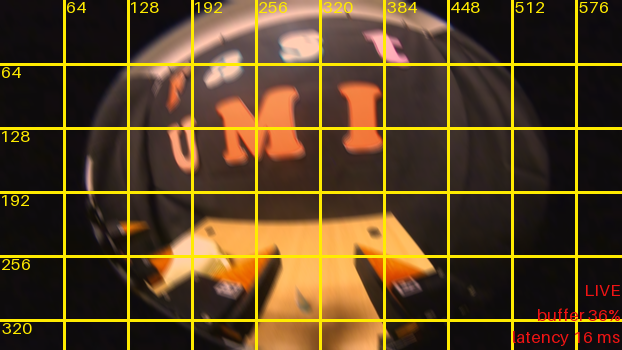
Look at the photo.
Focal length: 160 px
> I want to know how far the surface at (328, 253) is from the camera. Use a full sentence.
Measured from the camera, the surface at (328, 253) is 20.1 inches away.
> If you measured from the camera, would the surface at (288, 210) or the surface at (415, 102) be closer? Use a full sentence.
From the camera's viewpoint, the closer of the surface at (288, 210) and the surface at (415, 102) is the surface at (415, 102).
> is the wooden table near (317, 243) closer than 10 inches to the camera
no
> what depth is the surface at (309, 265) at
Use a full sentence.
Seen from the camera, the surface at (309, 265) lies at a depth of 17.8 inches.
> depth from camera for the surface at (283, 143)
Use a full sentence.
From the viewpoint of this photo, the surface at (283, 143) is 24.1 inches away.
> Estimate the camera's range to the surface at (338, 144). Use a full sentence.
The surface at (338, 144) lies at roughly 23.7 inches from the camera.
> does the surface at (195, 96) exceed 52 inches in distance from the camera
no
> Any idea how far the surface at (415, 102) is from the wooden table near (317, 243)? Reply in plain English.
Straight-line distance, the surface at (415, 102) to the wooden table near (317, 243): 31.3 inches.
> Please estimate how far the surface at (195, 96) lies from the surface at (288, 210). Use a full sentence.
A string stretched from the surface at (195, 96) to the surface at (288, 210) would measure 32.8 inches.
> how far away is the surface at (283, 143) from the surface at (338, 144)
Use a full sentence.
The estimated distance from the surface at (283, 143) to the surface at (338, 144) is 8.5 inches.
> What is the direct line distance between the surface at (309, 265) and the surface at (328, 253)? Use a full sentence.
The surface at (309, 265) and the surface at (328, 253) are 3.7 inches apart.
